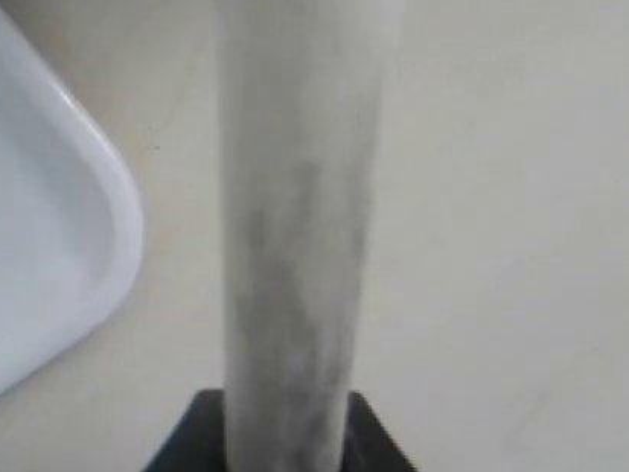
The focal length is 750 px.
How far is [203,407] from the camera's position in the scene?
0.351 feet

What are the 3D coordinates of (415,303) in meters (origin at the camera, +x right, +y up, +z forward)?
(0.023, -0.015, 0.170)

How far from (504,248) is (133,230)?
0.080 m

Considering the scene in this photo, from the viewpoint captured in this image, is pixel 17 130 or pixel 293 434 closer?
pixel 293 434

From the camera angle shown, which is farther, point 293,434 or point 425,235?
point 425,235

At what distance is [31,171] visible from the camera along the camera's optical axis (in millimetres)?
162

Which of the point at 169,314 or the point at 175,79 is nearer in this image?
the point at 175,79

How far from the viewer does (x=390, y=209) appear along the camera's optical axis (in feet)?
0.531

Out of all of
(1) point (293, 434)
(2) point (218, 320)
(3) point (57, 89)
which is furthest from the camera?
(2) point (218, 320)

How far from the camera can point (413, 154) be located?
0.157 m

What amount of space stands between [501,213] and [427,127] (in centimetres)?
2.5

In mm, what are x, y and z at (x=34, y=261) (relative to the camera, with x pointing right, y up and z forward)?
(-65, -6, 170)

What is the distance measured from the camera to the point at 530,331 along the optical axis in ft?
0.559

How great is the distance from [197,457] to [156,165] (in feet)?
0.274

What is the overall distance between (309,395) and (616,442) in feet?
0.403

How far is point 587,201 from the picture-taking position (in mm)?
159

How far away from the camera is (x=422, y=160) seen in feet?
0.517

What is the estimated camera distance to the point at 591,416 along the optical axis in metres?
0.177

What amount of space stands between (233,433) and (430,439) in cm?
10.3

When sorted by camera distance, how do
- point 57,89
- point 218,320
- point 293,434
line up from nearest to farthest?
point 293,434, point 57,89, point 218,320

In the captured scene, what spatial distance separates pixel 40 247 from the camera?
0.554ft

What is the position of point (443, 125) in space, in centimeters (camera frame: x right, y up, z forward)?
(2.6, 2.2, 15.5)

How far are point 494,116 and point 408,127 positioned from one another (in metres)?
0.017
